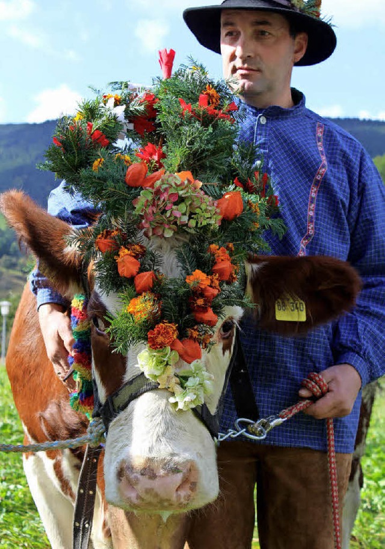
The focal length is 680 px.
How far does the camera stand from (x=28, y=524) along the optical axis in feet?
17.3

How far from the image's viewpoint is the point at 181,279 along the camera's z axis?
258 cm

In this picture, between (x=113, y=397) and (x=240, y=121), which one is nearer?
(x=113, y=397)

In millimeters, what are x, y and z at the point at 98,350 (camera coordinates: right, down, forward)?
(-391, 317, 2811)

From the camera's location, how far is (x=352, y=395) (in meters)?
3.29

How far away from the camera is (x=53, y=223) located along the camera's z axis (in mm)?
3135

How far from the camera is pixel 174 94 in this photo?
312 centimetres

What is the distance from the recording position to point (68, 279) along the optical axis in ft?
10.5

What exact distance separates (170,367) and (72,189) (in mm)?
1032

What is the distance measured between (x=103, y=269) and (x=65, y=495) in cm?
196

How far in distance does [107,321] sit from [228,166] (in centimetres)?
90

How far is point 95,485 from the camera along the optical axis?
3377 mm

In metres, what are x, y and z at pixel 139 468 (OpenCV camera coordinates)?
(-0.17, 0.64, 2.22)

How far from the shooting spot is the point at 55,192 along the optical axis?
3.59 metres

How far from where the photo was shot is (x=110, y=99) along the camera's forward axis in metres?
3.26

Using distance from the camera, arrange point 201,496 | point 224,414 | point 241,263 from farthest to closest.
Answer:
point 224,414 → point 241,263 → point 201,496

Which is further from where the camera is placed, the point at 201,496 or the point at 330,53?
the point at 330,53

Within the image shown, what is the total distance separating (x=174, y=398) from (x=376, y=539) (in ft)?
12.5

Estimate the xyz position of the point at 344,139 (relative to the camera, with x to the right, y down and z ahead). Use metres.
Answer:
(0.83, -0.73, 3.69)

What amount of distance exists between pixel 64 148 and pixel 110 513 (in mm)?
1717

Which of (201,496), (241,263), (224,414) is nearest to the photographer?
(201,496)

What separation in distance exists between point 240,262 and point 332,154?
1.11m

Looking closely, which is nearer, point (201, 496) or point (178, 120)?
point (201, 496)
